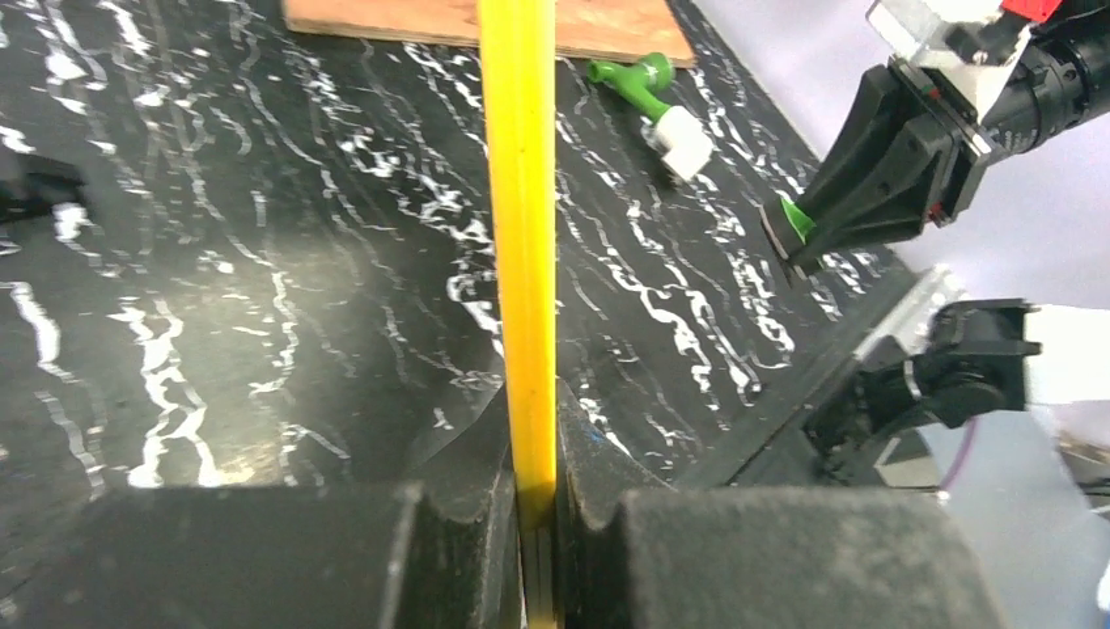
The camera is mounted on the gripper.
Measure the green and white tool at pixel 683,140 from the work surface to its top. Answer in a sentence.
The green and white tool at pixel 683,140 rises 4.4 cm from the work surface.
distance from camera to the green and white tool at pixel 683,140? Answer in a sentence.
The green and white tool at pixel 683,140 appears at a camera distance of 53.7 cm.
